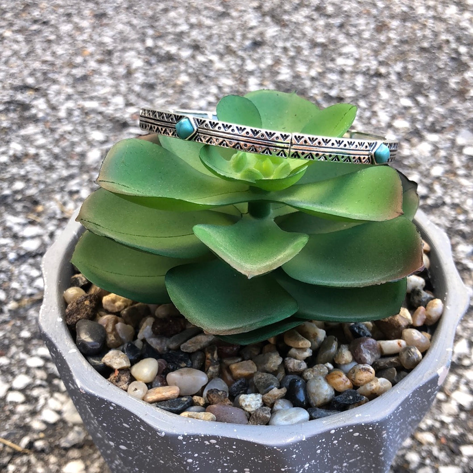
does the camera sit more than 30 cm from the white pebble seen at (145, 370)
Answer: no
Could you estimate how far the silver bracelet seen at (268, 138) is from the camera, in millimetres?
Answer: about 220 mm
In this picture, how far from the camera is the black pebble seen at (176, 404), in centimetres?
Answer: about 23.4 cm
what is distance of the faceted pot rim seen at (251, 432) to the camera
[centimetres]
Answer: about 21.2 cm
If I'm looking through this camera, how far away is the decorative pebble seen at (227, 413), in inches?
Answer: about 9.1 in
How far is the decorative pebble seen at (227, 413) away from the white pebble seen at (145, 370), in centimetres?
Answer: about 2.9 cm
